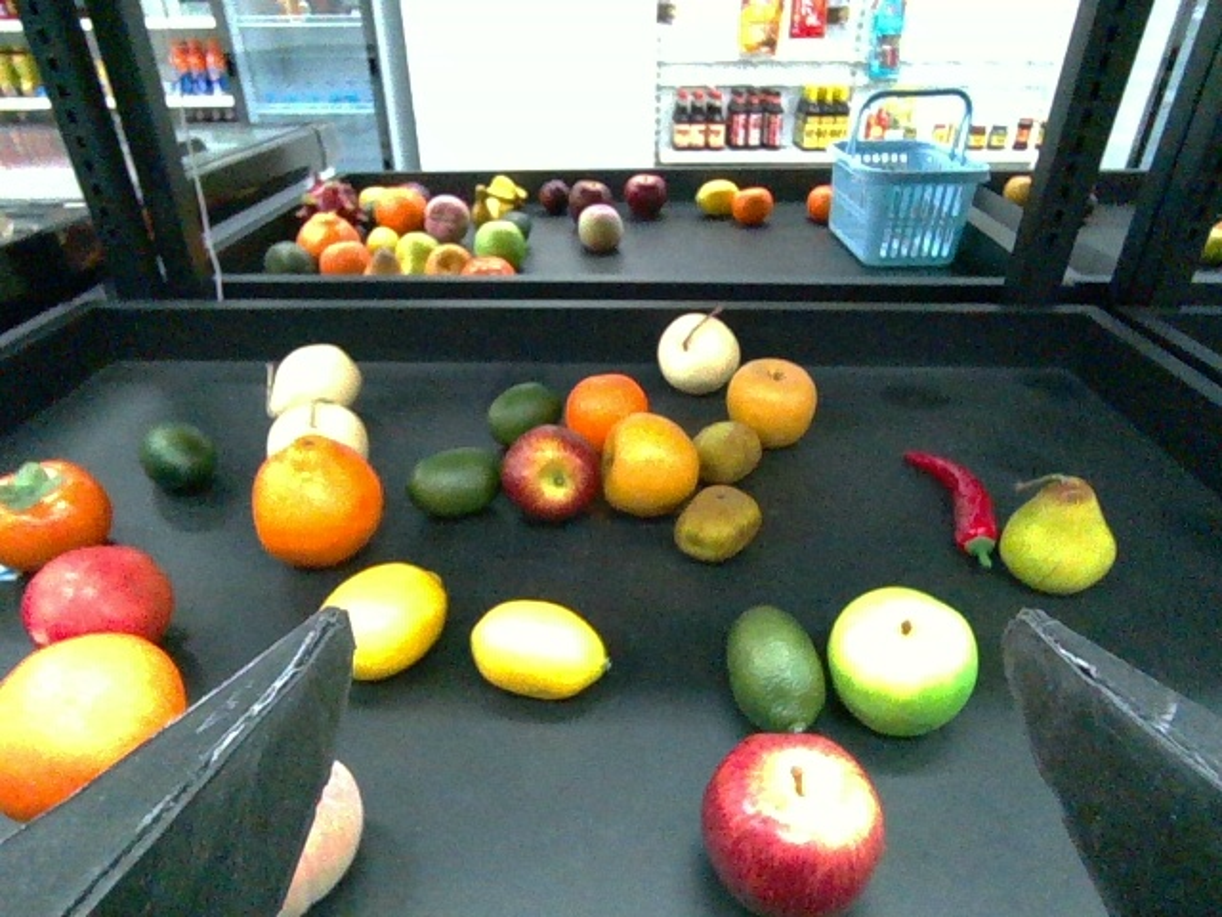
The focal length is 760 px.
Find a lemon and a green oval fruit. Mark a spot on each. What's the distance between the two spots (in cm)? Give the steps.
Lemon: at (539, 648), depth ≈ 47.0 cm
Green oval fruit: at (774, 665), depth ≈ 45.2 cm
Gap in the image plane ≈ 14.1 cm
Depth gap = 47.0 - 45.2 = 1.8 cm
Distance = √(gap in the image plane² + depth gap²) = √(14.1² + 1.8²) = 14.2 cm
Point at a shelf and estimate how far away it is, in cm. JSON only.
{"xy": [860, 505], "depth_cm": 68.6}
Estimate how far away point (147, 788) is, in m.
0.066
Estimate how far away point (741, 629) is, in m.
0.487
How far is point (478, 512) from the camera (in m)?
0.672
